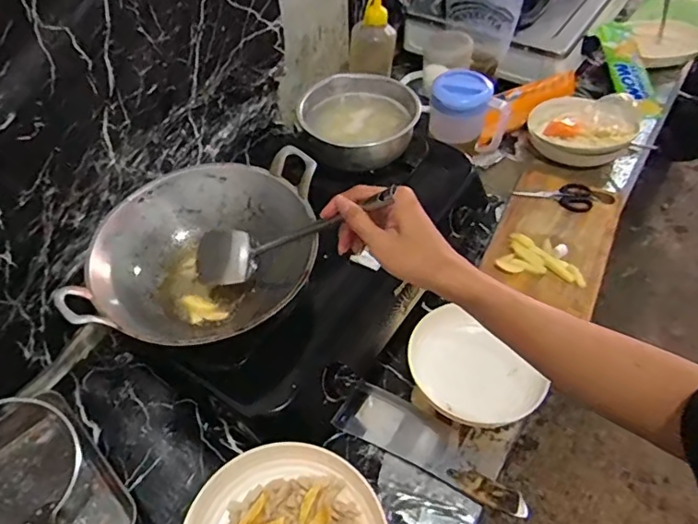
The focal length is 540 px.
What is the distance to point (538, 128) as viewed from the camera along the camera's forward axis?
3.436 feet

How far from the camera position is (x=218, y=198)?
30.55 inches

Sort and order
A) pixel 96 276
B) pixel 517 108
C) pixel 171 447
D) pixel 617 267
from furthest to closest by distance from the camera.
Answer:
pixel 617 267, pixel 517 108, pixel 171 447, pixel 96 276

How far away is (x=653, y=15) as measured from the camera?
4.215 feet

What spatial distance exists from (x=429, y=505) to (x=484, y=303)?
1.081 feet

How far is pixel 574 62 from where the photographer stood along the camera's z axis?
1.19m

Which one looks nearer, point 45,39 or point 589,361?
point 589,361

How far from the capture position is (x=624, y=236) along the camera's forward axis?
6.132 ft

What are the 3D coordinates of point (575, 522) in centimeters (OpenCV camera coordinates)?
(54.5, 62.9, 133.9)

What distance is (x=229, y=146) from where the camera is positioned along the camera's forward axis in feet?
2.89

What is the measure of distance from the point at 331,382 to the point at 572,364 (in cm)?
31.8

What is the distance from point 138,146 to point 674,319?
1646 mm

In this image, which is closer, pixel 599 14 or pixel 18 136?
pixel 18 136

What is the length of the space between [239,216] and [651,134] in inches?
31.79

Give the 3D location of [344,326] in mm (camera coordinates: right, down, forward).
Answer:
(-8, 93, 786)

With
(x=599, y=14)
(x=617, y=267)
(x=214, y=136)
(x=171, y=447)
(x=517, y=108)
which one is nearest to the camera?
(x=171, y=447)

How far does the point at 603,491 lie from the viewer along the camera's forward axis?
4.539 ft

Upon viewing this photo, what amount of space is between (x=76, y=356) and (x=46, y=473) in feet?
0.59

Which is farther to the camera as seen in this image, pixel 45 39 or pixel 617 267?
pixel 617 267

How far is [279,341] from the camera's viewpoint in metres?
0.76

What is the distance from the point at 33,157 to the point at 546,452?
1.37 m

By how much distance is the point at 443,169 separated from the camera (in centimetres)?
93.9

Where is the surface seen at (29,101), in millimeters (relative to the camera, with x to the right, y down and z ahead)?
(-350, -176, 569)
